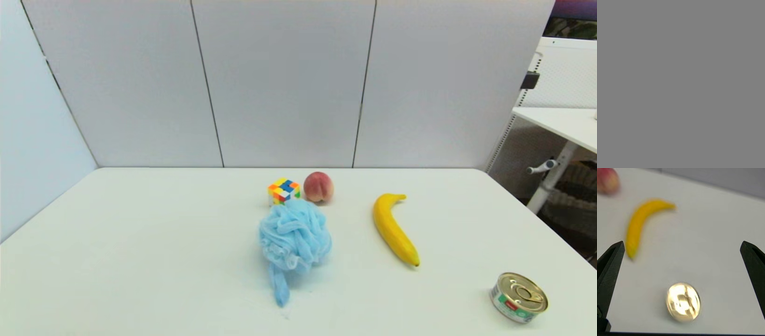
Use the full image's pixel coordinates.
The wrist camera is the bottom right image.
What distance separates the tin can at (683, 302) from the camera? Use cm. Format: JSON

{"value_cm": 28.8}

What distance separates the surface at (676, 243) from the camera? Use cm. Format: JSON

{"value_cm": 40.1}

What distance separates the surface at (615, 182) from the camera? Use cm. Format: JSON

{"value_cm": 43.2}

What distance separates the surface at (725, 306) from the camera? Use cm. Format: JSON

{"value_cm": 33.6}

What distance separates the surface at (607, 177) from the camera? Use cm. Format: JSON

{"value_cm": 41.2}

